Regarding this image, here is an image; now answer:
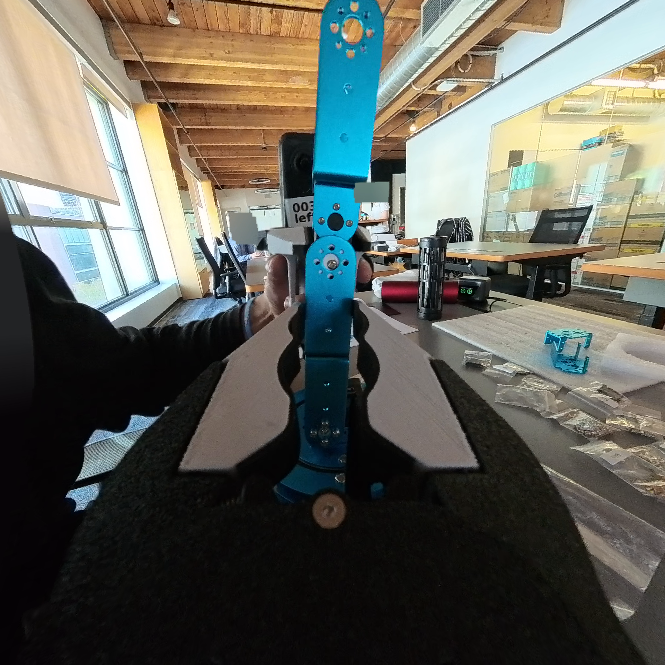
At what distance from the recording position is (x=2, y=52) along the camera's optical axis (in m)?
1.819

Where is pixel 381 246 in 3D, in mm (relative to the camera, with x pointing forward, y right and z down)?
(3173, 553, -983)

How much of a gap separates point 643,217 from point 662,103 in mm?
1140

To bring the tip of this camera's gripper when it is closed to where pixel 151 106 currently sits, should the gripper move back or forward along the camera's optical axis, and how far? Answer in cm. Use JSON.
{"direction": "forward", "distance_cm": 375.4}

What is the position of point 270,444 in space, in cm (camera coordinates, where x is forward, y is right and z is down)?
(6.8, -1.5, 2.7)

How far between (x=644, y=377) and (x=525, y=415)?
190 millimetres

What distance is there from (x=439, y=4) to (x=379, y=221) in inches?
83.63

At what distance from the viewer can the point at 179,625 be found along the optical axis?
0.129 ft

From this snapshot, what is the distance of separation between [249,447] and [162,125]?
5.603m

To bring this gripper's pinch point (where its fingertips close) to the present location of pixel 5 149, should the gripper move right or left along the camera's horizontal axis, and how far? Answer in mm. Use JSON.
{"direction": "left", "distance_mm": 2021}

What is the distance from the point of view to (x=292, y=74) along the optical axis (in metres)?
4.342

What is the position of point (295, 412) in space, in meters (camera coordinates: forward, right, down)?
(0.075, -0.010, 0.022)

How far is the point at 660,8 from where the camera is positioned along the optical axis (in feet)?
8.870

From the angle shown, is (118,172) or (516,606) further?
(118,172)

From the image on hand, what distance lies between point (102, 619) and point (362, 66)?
0.164 m

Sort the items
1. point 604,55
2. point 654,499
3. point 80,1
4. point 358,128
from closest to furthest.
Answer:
point 358,128, point 654,499, point 80,1, point 604,55

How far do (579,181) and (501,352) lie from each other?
483.6 cm

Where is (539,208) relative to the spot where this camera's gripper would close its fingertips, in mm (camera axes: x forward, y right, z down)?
(4031, 3109, -1841)

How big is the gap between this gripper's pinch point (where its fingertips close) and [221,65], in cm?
531.3

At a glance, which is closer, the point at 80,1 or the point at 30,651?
the point at 30,651

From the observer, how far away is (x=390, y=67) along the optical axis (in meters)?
3.778

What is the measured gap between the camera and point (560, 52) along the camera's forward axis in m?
3.522

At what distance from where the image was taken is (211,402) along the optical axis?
0.257 ft

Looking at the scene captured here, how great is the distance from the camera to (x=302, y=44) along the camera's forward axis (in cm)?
384.6

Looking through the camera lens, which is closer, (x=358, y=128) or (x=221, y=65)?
(x=358, y=128)

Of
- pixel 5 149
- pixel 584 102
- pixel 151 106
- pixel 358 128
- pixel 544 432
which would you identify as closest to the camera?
pixel 358 128

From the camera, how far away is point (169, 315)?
3.933 m
